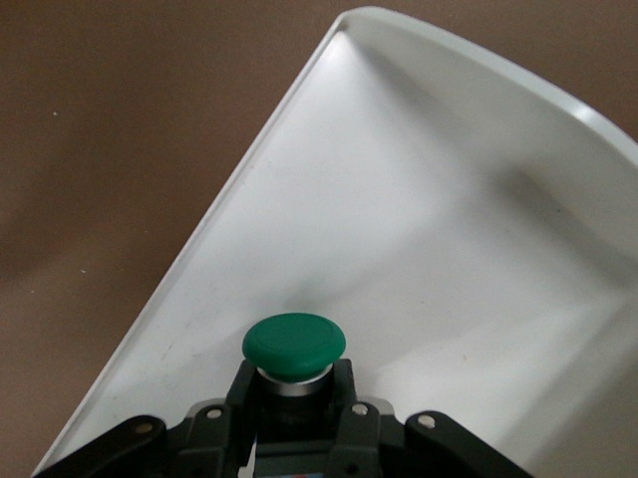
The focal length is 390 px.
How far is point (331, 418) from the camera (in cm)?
13.4
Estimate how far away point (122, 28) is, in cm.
21.1
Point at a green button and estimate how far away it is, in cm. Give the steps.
Location: (293, 346)
Edge pixels: (242, 347), (344, 347)
Span in pixels = 344 - 242 = 102 px
Actual span ≈ 3.5 cm
Distance = focal length · actual span / span in pixels = 390 · 3.5 / 102 = 13.4 cm
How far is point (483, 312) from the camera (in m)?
0.180
